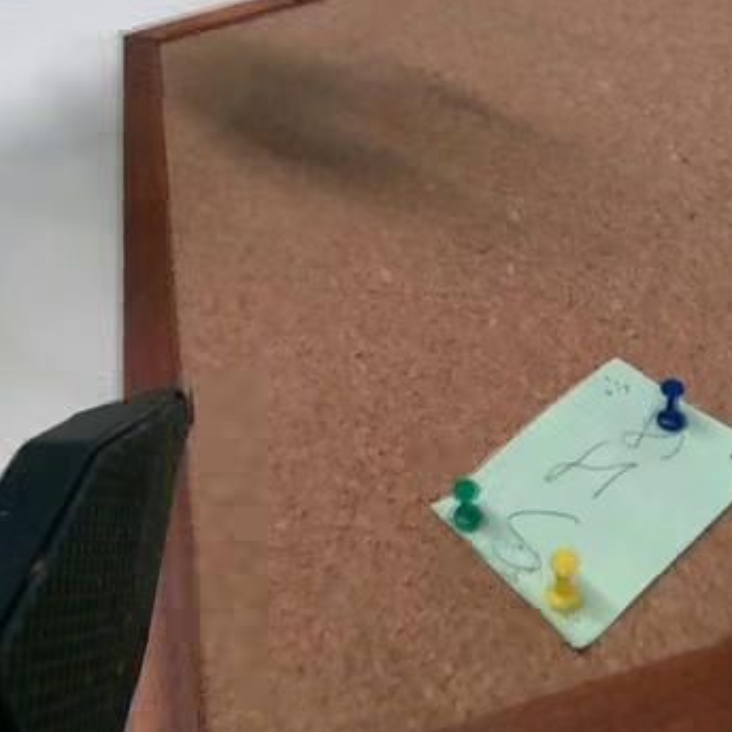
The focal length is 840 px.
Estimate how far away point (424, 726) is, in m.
0.177
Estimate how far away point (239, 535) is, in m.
0.216
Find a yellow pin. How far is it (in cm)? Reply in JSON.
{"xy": [562, 592], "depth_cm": 18.6}
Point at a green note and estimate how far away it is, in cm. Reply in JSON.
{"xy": [620, 490], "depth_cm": 20.6}
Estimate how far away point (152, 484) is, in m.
0.088
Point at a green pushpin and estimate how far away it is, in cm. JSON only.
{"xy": [469, 516], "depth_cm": 20.6}
